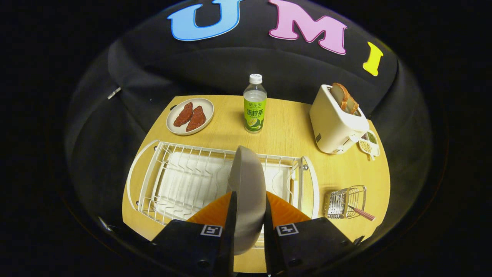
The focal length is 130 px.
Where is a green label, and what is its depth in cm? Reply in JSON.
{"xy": [253, 107], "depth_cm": 31.1}
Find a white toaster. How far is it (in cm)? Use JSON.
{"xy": [340, 127], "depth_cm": 26.0}
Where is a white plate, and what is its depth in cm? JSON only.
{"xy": [202, 102], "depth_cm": 48.2}
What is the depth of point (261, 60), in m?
0.395
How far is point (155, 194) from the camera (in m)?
0.276
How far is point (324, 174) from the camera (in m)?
0.329
